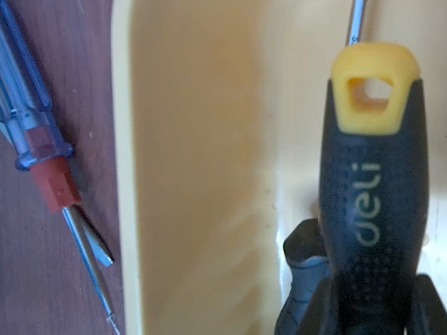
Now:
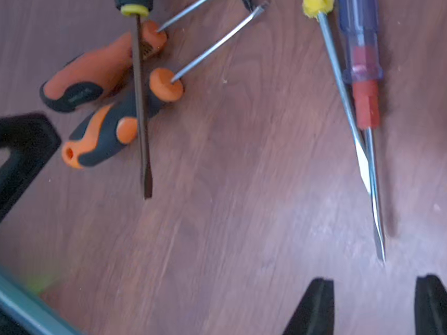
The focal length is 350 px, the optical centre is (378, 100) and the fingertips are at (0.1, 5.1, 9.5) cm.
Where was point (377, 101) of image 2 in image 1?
[68, 177]
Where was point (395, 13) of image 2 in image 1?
[68, 82]
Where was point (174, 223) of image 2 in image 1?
out of view
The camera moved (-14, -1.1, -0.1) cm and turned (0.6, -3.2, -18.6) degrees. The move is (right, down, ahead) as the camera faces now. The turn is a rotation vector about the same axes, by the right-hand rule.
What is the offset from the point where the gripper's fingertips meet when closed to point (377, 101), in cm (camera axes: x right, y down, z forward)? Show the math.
Match in image 1: (68, 177)
Lens distortion: small
With the camera's turn undone = (68, 177) rotated by (-0.6, 3.2, 18.6) degrees = (92, 82)
Disparity in x = 92 - 377 = -285 px
Pixels from centre = 92 - 378 = -286 px
Depth = (focal length * move right - pixels from centre * move ahead) / disparity = (350 * (-14) - (-286) * (-0.1)) / (-285) = (-4900 - 28.6) / (-285) = -4928.6 / (-285) = 17.3 cm
Right of the camera = (x - centre x) * depth / focal length = (377 - 378) * 17.3 / 350 = 0.0 cm
Down from the camera = (y - centre y) * depth / focal length = (101 - 100) * 17.3 / 350 = 0.0 cm
Offset = (right, down, depth) - fingertips = (0.0, 0.0, 17.3) - (0.1, 5.1, 9.5) = (-0.1, -5.1, 7.8) cm
If I closed now, would that point be between the fingertips? no
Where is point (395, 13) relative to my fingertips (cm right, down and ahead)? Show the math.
Match in image 1: (68, 82)
Lens distortion: small
With the camera's turn undone = (68, 82) rotated by (-0.6, 3.2, 18.6) degrees = (121, -4)
Disparity in x = 121 - 395 = -274 px
Pixels from centre = 121 - 378 = -257 px
Depth = (focal length * move right - pixels from centre * move ahead) / disparity = (350 * (-14) - (-257) * (-0.1)) / (-274) = (-4900 - 25.7) / (-274) = -4925.7 / (-274) = 18.0 cm
Right of the camera: about 0.9 cm
Down from the camera: about -4.1 cm
Offset = (right, down, depth) - fingertips = (0.9, -4.1, 18.0) - (0.1, 5.1, 9.5) = (0.8, -9.2, 8.5) cm
If I closed now, would that point be between the fingertips? no
